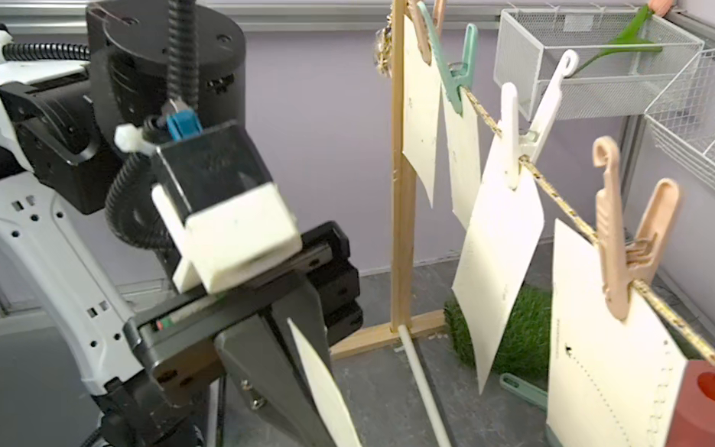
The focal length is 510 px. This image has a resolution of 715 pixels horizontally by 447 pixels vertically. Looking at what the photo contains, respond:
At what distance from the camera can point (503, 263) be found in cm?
31.3

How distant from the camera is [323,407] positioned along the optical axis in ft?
0.74

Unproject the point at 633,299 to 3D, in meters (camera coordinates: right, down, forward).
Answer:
(0.111, 0.029, 0.188)

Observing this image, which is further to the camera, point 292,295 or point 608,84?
point 608,84

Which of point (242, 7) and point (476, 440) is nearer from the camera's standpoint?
point (476, 440)

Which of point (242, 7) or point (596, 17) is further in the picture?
point (596, 17)

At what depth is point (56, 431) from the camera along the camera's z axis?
2.303 ft

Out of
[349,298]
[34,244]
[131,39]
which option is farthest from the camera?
[34,244]

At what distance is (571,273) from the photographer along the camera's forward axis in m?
0.24

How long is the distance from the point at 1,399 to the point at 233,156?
708mm

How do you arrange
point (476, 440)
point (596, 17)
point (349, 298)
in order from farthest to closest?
point (596, 17)
point (476, 440)
point (349, 298)

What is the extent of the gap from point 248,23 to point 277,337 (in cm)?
54.6

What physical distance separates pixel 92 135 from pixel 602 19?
2.371ft

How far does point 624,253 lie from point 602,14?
689 mm

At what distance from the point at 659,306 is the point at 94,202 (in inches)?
11.40

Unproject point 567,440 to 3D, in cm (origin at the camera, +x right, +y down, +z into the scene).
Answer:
(11.9, 11.5, 27.1)

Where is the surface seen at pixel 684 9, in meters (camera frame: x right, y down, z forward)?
(0.510, -0.317, 0.711)

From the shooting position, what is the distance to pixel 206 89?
243 mm

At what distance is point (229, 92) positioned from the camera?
254 mm

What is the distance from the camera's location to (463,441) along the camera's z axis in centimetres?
61.5

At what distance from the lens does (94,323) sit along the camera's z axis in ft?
1.75

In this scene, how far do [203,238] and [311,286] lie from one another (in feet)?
0.26

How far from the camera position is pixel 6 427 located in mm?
714
